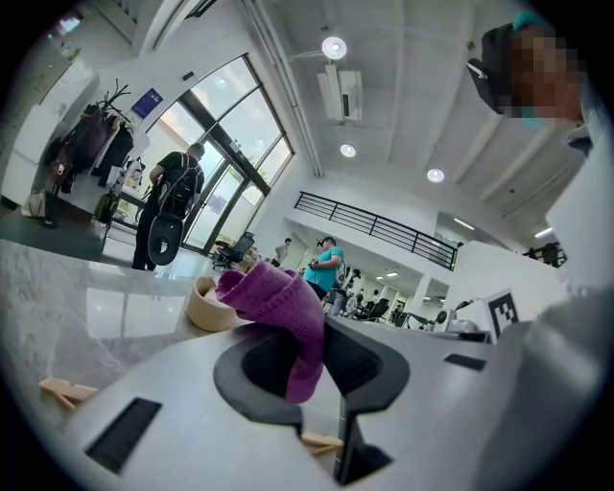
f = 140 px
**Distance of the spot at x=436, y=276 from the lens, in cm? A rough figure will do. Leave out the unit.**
338

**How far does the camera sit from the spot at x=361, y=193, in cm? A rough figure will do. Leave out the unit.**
487

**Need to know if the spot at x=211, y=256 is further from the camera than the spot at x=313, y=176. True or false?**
false

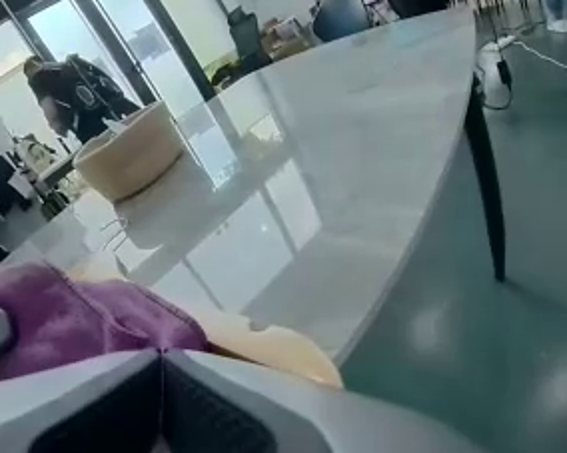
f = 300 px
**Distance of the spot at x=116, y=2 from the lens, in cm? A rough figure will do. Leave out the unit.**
256

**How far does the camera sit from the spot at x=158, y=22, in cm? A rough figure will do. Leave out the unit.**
297

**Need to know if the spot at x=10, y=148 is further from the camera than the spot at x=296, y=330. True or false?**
true

